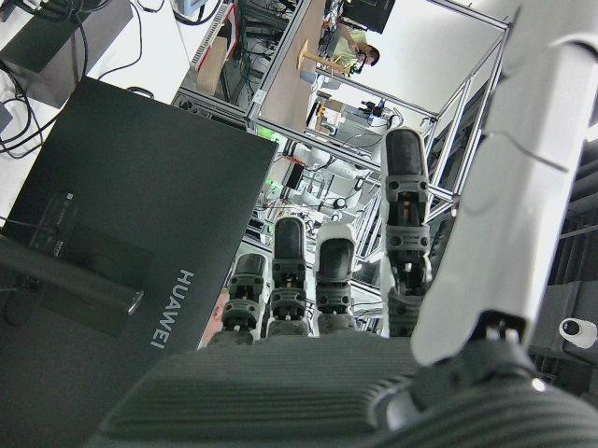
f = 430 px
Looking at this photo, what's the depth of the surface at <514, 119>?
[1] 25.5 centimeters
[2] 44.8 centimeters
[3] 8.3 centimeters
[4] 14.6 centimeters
3
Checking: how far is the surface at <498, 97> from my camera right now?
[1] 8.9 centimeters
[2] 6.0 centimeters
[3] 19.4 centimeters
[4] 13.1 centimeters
1
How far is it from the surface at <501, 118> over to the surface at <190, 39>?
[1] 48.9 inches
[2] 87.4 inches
1
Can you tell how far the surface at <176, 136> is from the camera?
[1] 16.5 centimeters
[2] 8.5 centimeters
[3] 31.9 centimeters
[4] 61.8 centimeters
4
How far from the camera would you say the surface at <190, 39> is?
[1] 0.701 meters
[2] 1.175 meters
2
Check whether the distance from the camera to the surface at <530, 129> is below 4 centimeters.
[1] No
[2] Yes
1
